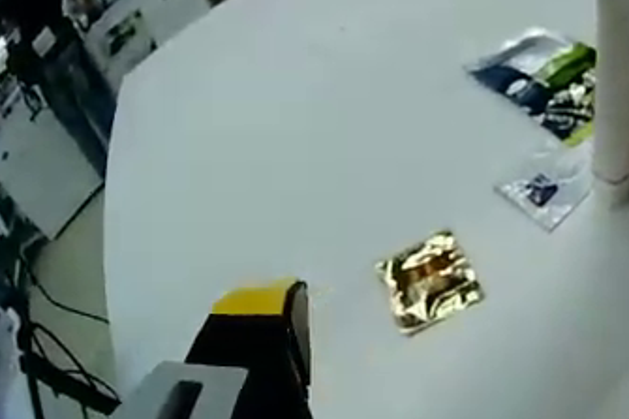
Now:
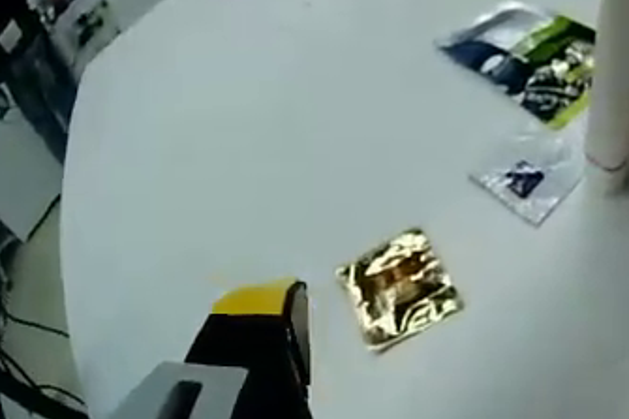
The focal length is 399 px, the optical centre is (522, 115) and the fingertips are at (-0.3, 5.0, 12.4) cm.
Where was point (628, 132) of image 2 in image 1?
[627, 152]
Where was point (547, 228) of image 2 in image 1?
[559, 233]
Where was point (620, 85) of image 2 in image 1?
[618, 112]
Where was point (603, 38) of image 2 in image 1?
[601, 73]
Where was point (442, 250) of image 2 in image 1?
[467, 250]
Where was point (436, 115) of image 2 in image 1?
[464, 133]
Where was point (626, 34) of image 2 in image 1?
[619, 71]
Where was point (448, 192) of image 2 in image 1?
[473, 201]
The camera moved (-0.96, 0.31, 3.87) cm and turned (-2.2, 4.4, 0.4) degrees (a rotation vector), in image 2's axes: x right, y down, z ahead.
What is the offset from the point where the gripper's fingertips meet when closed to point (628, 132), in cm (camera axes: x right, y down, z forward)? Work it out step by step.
Match in image 1: (627, 152)
Lens distortion: small
Corrected for the turn = (627, 152) rotated by (2.2, -4.4, -0.4) degrees = (595, 135)
Disparity in x = 595 - 628 = -33 px
Pixels from centre = 595 - 522 = 73 px
Depth = (focal length · move right - pixels from centre · move ahead) / disparity = (399 · (-0.96) - 73 · 3.87) / (-33) = (-383.04 - 282.51) / (-33) = -665.55 / (-33) = 20.2 cm
Right of the camera = (x - centre x) · depth / focal length = (628 - 522) · 20.2 / 399 = 5.4 cm
Down from the camera = (y - centre y) · depth / focal length = (132 - 115) · 20.2 / 399 = 0.9 cm
From the fingertips = (right, down, depth) - fingertips = (5.4, 0.9, 20.2) - (-0.3, 5.0, 12.4) = (5.7, -4.1, 7.8) cm
Between the fingers? no
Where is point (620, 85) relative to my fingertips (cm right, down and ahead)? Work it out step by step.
Match in image 1: (618, 112)
Lens distortion: small
Corrected for the turn = (618, 112) rotated by (2.2, -4.4, -0.4) degrees = (586, 96)
Disparity in x = 586 - 620 = -34 px
Pixels from centre = 586 - 522 = 64 px
Depth = (focal length · move right - pixels from centre · move ahead) / disparity = (399 · (-0.96) - 64 · 3.87) / (-34) = (-383.04 - 247.68) / (-34) = -630.72 / (-34) = 18.6 cm
Right of the camera = (x - centre x) · depth / focal length = (620 - 522) · 18.6 / 399 = 4.6 cm
Down from the camera = (y - centre y) · depth / focal length = (85 - 115) · 18.6 / 399 = -1.4 cm
From the fingertips = (right, down, depth) - fingertips = (4.6, -1.4, 18.6) - (-0.3, 5.0, 12.4) = (4.9, -6.4, 6.2) cm
Between the fingers? no
